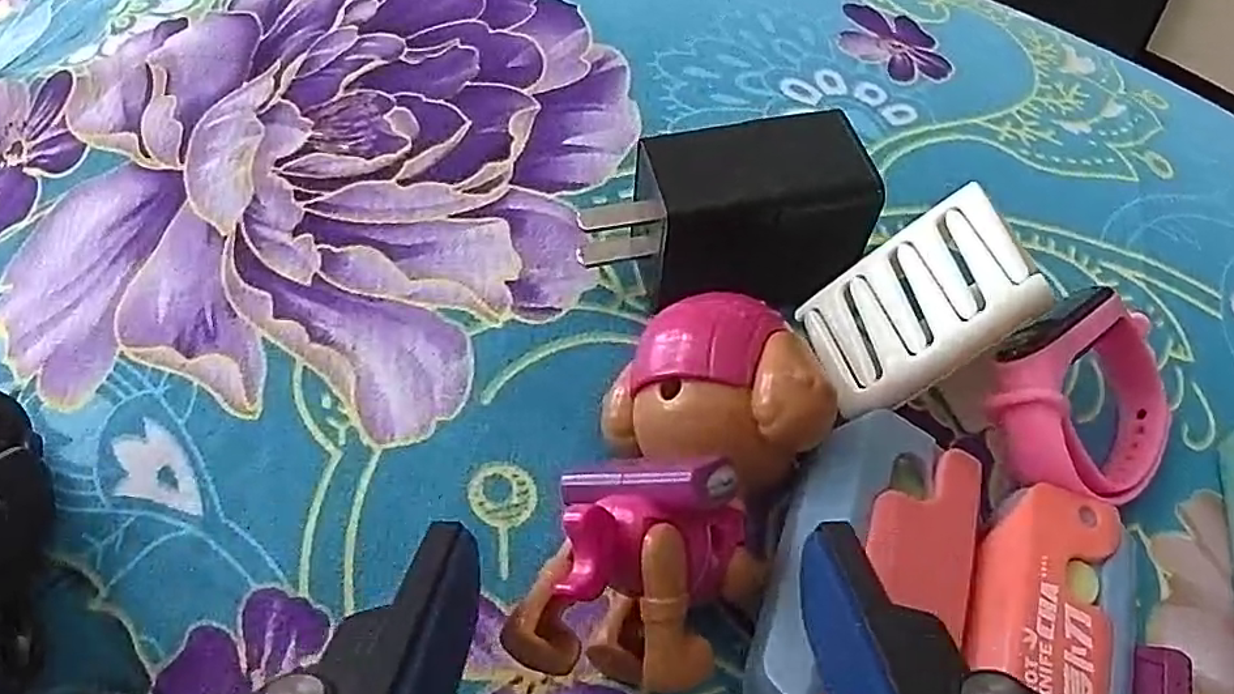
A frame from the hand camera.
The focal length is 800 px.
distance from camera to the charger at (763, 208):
17 centimetres.
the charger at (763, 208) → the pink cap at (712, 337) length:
4 centimetres.
